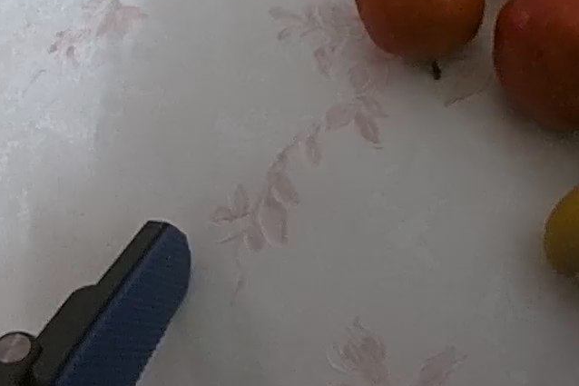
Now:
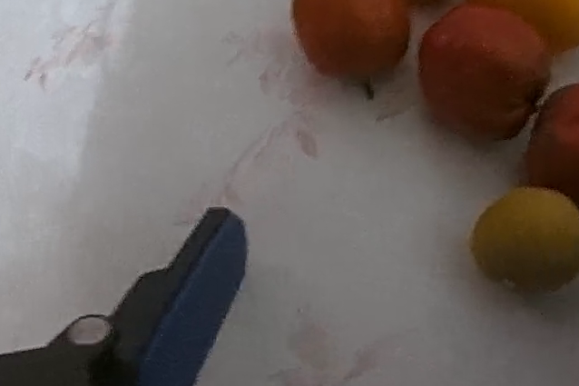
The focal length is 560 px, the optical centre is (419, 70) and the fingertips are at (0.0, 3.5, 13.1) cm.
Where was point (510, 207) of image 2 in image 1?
out of view
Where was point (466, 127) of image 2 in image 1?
[545, 114]
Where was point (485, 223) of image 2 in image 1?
[558, 218]
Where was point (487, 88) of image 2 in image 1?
[572, 72]
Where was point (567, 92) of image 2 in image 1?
out of view
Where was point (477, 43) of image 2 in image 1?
[564, 21]
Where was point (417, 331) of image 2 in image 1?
[486, 340]
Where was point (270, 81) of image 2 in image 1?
[327, 58]
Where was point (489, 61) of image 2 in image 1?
[576, 42]
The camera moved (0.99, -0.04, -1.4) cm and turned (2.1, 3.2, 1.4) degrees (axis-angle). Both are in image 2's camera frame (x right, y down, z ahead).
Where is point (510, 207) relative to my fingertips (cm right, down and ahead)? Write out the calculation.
In image 1: out of view, so can't triangulate
Estimated depth: about 11.2 cm
Right of the camera = (x - centre x) * depth / focal length = (510 - 419) * 11.2 / 560 = 1.8 cm
Down from the camera = (y - centre y) * depth / focal length = (207 - 70) * 11.2 / 560 = 2.7 cm
Offset = (right, down, depth) - fingertips = (1.8, 2.7, 11.2) - (0.0, 3.5, 13.1) = (1.8, -0.8, -1.9) cm
Between the fingers? maybe
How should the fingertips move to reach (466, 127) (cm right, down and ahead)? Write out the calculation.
In image 1: (545, 114)
Lens distortion: small
Without the rotation = (545, 114) rotated by (-2.1, -3.2, -1.4) degrees = (514, 131)
Parallax in x = 514 - 466 = 48 px
Pixels from centre = 514 - 419 = 95 px
Depth = (focal length * move right - pixels from centre * move ahead) / parallax = (560 * 0.99 - 95 * (-1.4)) / 48 = (554.4 - (-133)) / 48 = 687.4 / 48 = 14.3 cm
Right of the camera = (x - centre x) * depth / focal length = (466 - 419) * 14.3 / 560 = 1.2 cm
Down from the camera = (y - centre y) * depth / focal length = (127 - 70) * 14.3 / 560 = 1.5 cm
Offset = (right, down, depth) - fingertips = (1.2, 1.5, 14.3) - (0.0, 3.5, 13.1) = (1.2, -2.0, 1.2) cm
Between the fingers? no
